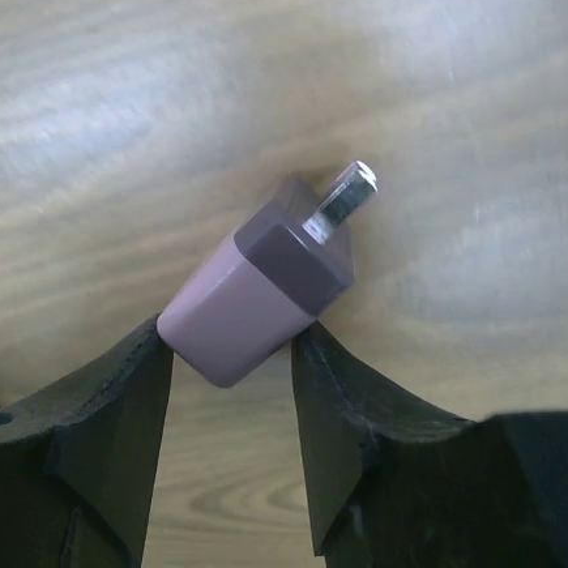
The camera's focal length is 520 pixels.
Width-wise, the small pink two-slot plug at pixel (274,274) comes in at 3 centimetres.
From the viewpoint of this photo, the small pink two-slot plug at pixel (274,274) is 11 centimetres away.
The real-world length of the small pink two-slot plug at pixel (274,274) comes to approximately 7 centimetres.
